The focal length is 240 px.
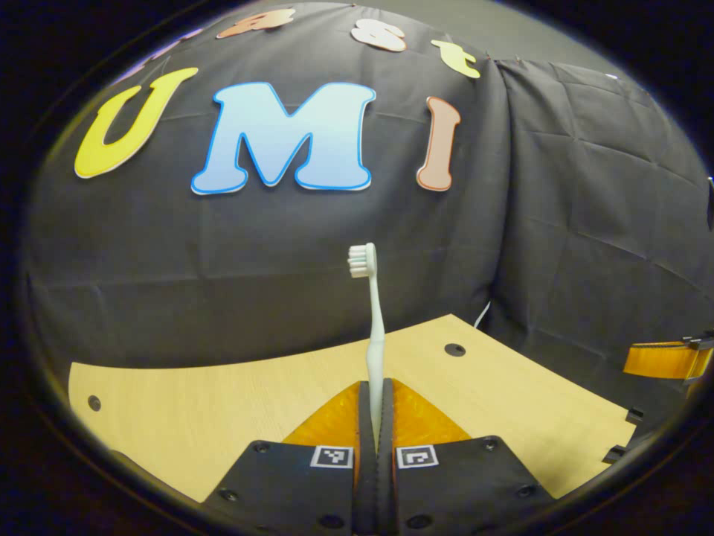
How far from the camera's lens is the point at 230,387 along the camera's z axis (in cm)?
35.9

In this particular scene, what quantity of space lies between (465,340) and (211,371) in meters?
0.654

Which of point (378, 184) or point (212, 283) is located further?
point (378, 184)

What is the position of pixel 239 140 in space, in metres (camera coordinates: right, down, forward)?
(-0.237, -0.286, 0.366)

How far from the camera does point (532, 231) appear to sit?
2.550 feet

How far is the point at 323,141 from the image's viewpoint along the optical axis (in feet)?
1.453

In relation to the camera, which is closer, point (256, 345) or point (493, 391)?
point (493, 391)

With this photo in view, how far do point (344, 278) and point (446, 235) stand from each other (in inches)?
14.63

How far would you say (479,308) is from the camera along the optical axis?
0.977 m

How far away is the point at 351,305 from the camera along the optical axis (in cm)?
62.7

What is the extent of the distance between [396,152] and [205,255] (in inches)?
20.23

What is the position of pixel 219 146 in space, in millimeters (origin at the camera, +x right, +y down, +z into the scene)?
(-273, -267, 347)

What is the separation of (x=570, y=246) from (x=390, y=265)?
716 millimetres

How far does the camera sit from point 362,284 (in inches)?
24.40

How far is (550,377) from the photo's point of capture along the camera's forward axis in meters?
0.401

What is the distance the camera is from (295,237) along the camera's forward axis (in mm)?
492

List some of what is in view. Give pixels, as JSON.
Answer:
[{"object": "pale toothbrush", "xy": [375, 327]}]

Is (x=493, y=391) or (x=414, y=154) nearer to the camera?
(x=493, y=391)
